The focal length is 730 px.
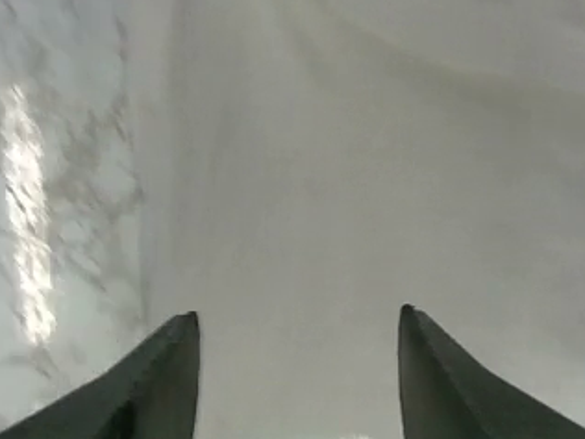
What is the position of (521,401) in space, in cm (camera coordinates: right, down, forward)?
(3.2, 2.5, 9.9)

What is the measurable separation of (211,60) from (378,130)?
58 millimetres

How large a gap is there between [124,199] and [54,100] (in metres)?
0.037

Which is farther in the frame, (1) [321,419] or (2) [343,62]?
(1) [321,419]

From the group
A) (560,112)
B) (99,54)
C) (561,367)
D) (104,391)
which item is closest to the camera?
(104,391)

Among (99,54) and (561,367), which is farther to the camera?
(561,367)

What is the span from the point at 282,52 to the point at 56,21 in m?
0.068

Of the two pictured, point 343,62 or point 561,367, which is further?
point 561,367

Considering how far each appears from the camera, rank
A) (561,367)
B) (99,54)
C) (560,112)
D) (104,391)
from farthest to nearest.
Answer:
(561,367) → (560,112) → (99,54) → (104,391)

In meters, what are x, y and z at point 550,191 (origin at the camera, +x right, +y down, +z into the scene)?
(0.091, -0.010, 0.253)

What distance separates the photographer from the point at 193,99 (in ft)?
0.731

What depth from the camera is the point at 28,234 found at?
23.3 cm

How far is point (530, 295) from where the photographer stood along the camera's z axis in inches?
10.34

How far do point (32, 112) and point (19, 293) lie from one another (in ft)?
0.194

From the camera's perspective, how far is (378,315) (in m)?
0.252

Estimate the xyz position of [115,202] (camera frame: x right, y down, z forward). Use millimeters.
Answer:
(-57, -5, 234)

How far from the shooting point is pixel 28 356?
0.243 meters

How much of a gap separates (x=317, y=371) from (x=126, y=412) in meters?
0.165

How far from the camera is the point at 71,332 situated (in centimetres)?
24.3

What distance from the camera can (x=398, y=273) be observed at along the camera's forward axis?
250mm

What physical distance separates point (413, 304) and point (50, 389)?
0.128 meters

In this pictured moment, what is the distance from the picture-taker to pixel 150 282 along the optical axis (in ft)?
0.789

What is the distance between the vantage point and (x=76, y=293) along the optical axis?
0.240 metres
